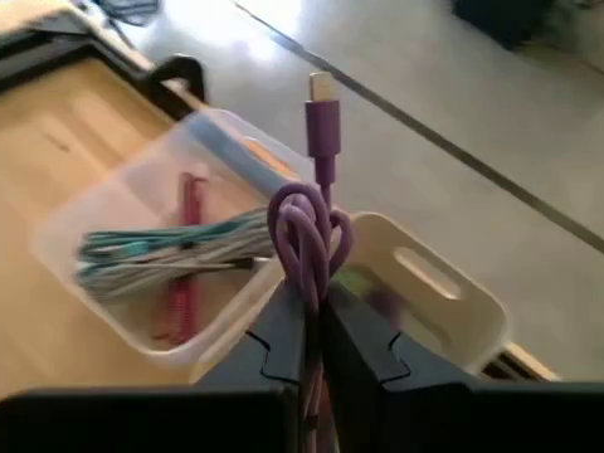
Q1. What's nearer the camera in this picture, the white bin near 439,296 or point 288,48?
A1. Going with the white bin near 439,296.

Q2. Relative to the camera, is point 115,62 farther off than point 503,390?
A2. Yes.

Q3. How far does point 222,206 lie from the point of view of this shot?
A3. Around 390 millimetres.

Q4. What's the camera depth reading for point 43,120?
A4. 428 millimetres.

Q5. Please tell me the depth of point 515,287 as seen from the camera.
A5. 1445 millimetres.

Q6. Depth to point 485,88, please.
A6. It's roughly 2091 millimetres from the lens.

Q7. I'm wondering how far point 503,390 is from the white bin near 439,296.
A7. It comes to 310 millimetres.

